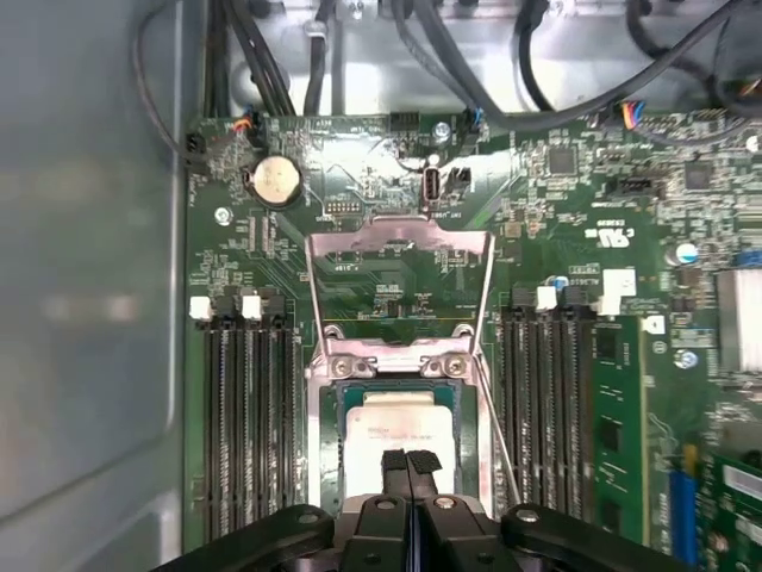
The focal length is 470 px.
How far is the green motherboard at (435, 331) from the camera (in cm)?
19.9
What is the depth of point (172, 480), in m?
0.19
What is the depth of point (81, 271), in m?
0.14
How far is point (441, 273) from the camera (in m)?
0.20
